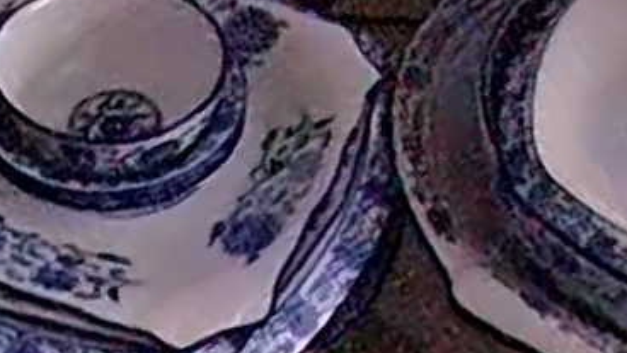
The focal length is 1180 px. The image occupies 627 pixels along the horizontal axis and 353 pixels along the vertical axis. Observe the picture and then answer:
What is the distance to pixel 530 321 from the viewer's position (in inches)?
19.18

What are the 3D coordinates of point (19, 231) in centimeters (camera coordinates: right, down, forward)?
(-12.5, 2.3, 49.6)

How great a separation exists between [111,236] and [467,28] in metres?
0.21

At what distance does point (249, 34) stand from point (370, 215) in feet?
0.36

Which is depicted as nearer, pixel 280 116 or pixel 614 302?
pixel 614 302

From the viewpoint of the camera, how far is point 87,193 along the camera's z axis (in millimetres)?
461

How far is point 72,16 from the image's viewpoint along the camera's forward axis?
50.8 centimetres

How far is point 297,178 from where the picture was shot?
515 mm

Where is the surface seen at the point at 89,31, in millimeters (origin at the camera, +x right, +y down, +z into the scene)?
(-98, -63, 511)

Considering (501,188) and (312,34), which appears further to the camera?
(312,34)

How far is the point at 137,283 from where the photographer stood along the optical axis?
0.48 m

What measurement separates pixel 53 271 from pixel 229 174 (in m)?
0.09

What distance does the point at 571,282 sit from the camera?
48.9 centimetres

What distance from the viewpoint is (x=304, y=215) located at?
49.6cm

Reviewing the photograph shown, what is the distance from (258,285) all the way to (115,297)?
2.31 inches

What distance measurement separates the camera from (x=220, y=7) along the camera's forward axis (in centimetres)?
57.7

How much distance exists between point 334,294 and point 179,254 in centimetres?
6.8

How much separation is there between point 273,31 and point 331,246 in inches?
4.92

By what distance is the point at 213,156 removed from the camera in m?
0.48

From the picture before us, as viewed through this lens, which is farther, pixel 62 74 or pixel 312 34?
pixel 312 34

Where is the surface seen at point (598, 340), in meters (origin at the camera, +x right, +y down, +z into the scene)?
(0.114, 0.065, 0.484)
